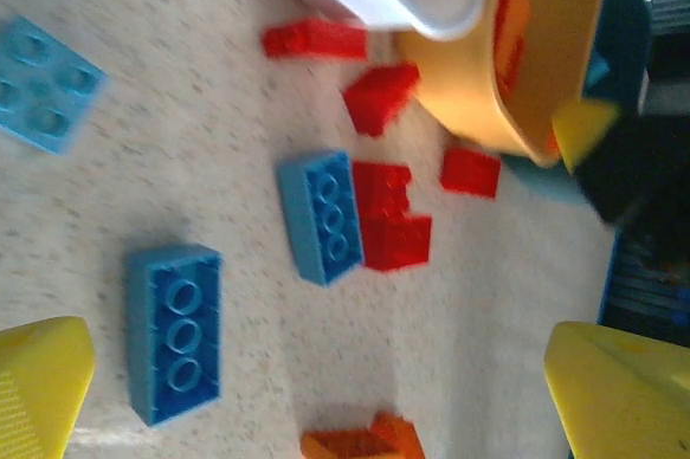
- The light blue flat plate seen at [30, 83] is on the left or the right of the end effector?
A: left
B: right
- A
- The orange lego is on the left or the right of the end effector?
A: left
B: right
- B
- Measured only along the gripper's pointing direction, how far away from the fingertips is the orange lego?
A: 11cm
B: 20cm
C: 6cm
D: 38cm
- A
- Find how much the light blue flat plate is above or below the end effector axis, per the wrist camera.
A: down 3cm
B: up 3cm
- B
